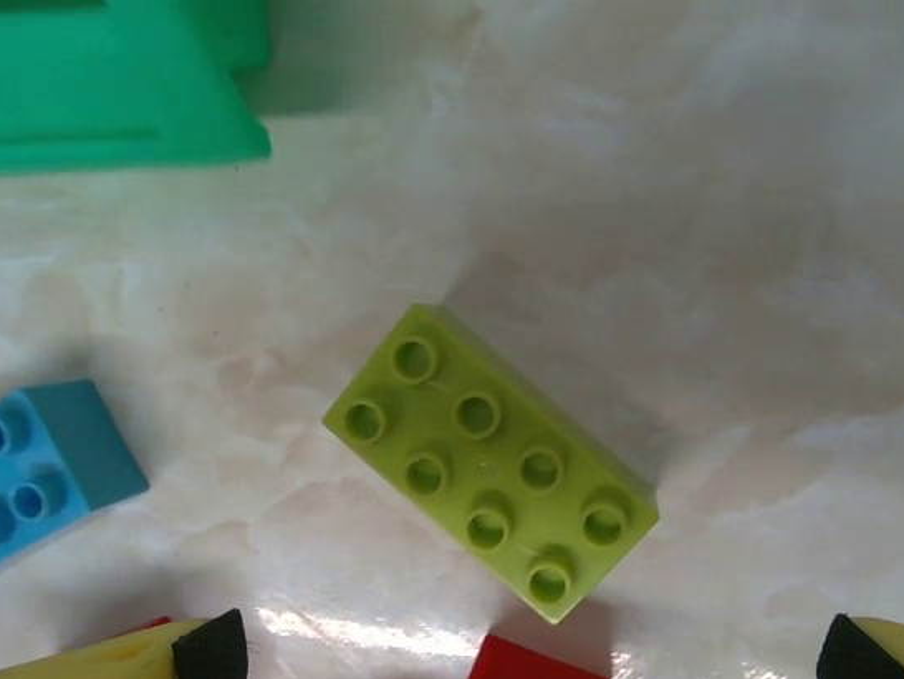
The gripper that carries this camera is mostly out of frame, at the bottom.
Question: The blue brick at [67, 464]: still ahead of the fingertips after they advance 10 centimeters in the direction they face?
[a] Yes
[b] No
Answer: [b]

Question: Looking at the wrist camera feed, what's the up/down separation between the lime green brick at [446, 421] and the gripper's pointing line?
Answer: 1.4 centimeters up

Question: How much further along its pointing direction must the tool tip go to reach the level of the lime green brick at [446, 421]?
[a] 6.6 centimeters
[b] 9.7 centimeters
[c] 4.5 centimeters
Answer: [c]

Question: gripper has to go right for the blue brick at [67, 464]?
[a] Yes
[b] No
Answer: [b]

